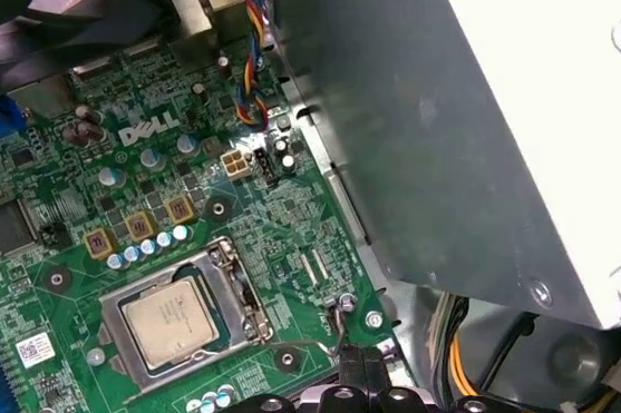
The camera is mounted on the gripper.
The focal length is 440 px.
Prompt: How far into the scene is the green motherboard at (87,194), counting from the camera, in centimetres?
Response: approximately 19.5 centimetres

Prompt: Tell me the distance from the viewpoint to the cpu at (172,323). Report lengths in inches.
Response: approximately 7.5 inches

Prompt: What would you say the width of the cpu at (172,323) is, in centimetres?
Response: approximately 3.3 centimetres

